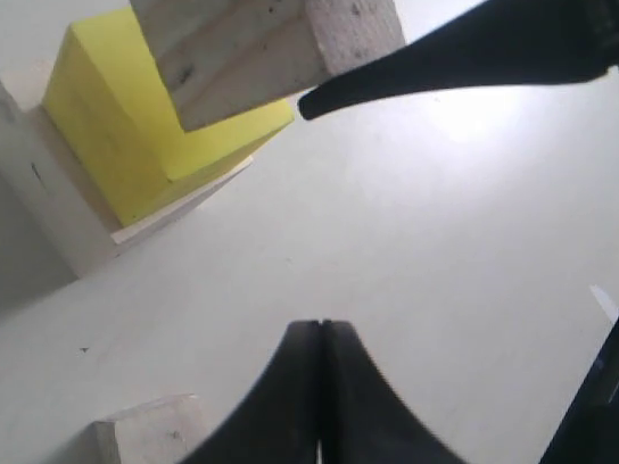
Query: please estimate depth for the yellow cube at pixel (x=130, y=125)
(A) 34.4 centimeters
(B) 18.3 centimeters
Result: (B)
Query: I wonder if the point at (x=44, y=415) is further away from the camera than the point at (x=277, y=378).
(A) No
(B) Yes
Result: (B)
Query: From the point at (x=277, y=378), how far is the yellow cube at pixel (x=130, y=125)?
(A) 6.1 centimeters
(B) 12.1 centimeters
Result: (B)
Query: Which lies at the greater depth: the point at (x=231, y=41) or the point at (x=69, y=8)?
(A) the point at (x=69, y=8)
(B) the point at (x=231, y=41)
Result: (A)
